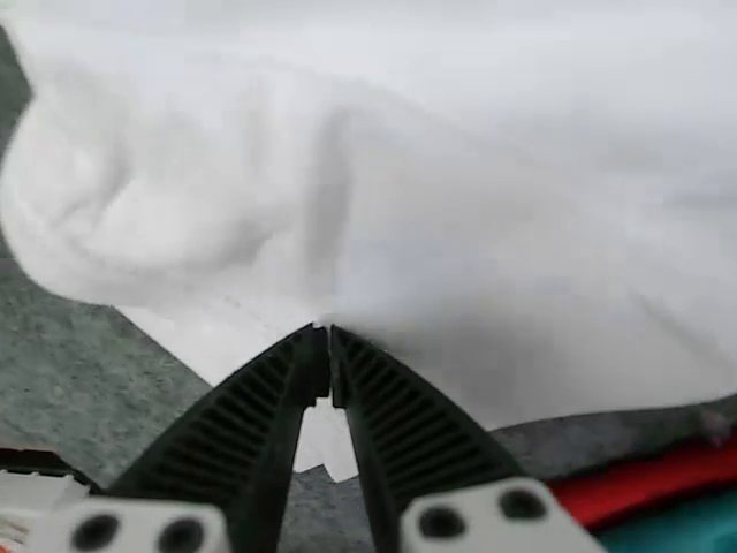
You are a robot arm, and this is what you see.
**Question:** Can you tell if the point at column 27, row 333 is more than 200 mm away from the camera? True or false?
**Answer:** false

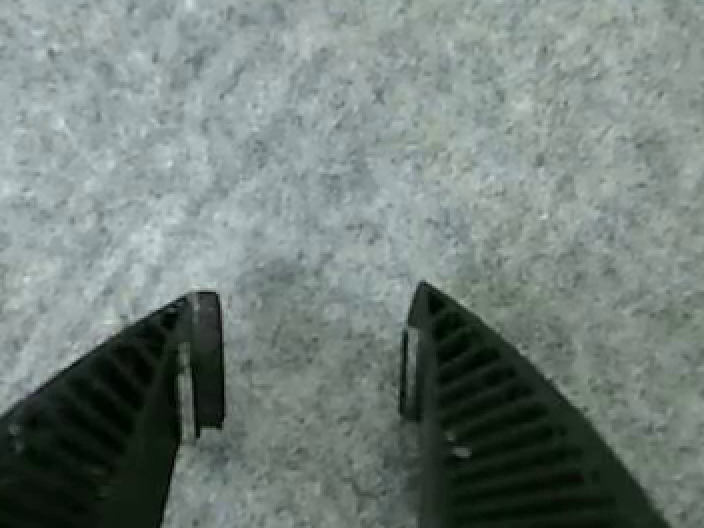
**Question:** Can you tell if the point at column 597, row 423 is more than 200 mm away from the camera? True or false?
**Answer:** false

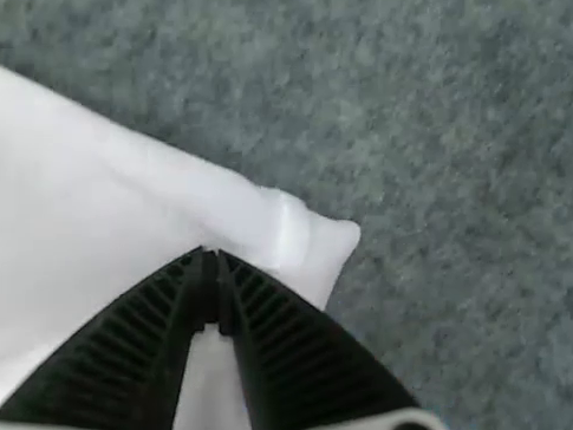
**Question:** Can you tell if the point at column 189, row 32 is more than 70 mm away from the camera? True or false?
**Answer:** true

